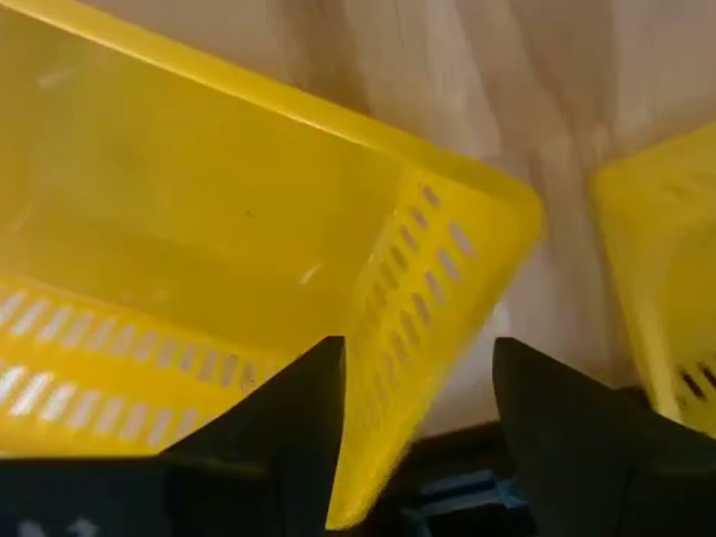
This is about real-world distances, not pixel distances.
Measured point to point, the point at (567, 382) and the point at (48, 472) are seven centimetres apart.
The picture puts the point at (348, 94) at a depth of fifteen centimetres.
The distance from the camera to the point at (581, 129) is fifteen centimetres.
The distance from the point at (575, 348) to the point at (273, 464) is seventeen centimetres.
